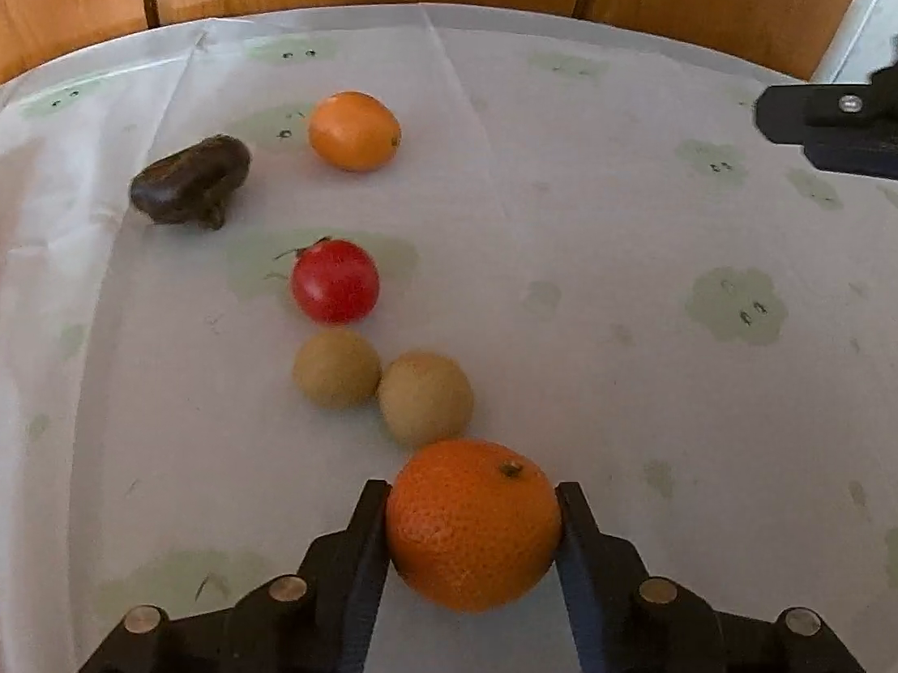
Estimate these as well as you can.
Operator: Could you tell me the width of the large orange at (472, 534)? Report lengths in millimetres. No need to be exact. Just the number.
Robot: 37
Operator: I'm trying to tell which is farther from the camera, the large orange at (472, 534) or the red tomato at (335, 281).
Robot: red tomato
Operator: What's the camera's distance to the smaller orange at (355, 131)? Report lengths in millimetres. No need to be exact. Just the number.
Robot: 182
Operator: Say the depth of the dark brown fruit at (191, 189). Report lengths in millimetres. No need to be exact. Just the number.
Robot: 149
